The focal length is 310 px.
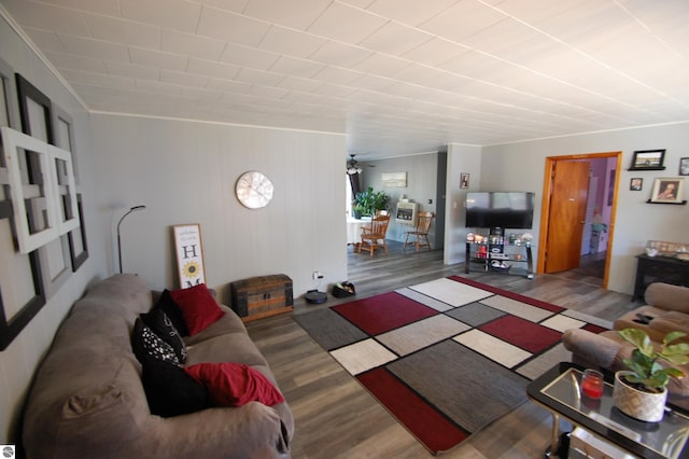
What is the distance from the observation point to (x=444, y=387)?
2.54 metres

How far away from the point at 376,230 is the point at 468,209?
90.5 inches

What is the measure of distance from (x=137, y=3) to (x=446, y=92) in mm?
2198

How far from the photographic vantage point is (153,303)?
290 centimetres

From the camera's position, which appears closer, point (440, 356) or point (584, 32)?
point (584, 32)

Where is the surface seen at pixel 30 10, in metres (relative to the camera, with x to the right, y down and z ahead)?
(-1.38, -0.96, 1.36)

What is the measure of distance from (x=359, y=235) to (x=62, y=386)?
6.85 meters

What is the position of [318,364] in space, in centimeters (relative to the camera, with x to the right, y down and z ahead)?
(-25, 127, 290)

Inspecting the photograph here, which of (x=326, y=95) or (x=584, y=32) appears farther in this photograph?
(x=326, y=95)

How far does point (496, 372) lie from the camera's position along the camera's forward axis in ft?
8.96

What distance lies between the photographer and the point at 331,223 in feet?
15.5

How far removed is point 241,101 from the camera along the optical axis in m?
2.85

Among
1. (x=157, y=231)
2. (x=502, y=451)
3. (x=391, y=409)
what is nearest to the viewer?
(x=502, y=451)

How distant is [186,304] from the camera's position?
8.91 feet

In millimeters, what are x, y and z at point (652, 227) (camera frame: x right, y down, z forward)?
(4314, -23, 4312)

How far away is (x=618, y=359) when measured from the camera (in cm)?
202

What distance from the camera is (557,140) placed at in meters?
5.20

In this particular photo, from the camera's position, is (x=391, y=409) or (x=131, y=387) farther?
(x=391, y=409)

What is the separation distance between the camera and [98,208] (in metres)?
3.17

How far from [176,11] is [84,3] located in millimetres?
357

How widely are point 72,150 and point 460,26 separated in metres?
2.81

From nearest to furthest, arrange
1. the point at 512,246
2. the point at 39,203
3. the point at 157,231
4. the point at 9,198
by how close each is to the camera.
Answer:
the point at 9,198 → the point at 39,203 → the point at 157,231 → the point at 512,246

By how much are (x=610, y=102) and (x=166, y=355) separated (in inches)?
174
